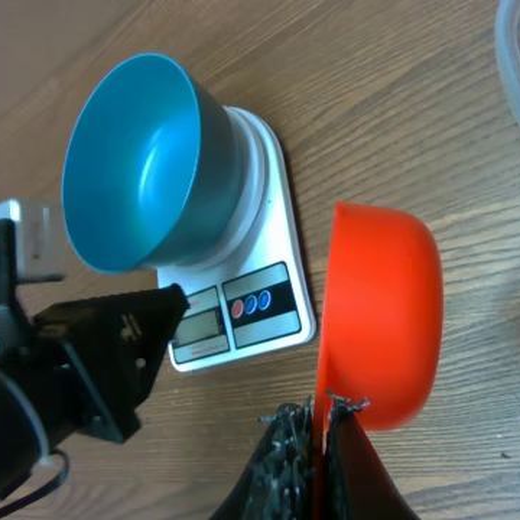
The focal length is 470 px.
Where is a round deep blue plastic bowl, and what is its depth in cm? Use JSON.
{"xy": [152, 185], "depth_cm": 41.9}
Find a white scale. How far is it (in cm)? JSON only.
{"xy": [249, 318], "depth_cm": 37.1}
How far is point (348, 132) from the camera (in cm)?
36.6
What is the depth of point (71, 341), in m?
0.221
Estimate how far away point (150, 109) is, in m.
0.397
